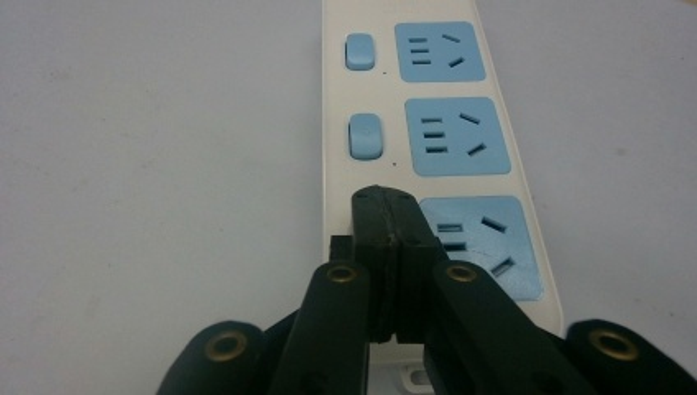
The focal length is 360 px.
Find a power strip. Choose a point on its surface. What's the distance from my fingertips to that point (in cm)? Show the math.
Where the fingertips would meet: pixel (375, 224), depth ~ 11.2 cm
Power strip: pixel (420, 139), depth ~ 12.9 cm
Forward = object depth - fingertip depth = 12.9 - 11.2 = 1.7 cm
Right of the fingertips ~ 1.7 cm
Down from the fingertips ~ -3.0 cm
Total distance = sqrt(forward**2 + right**2 + down**2) = sqrt(1.7**2 + 1.7**2 + (-3.0)**2) = 3.8 cm
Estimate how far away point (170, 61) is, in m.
0.186
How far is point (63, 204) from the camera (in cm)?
14.9
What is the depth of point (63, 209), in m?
0.148
